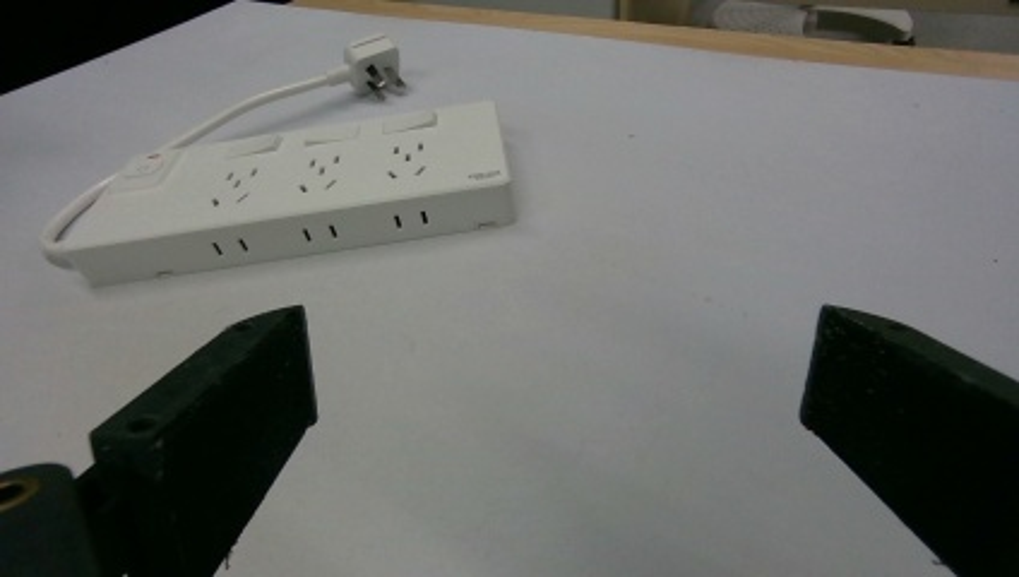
If the robot turned its wrist camera as little as possible so that the white power strip just slipped out of view, would it turn right or left?
Options: left | right
right
Suppose I mirror this picture across its vertical axis. Would the white power strip then appear on the left or right?
Options: left | right
right
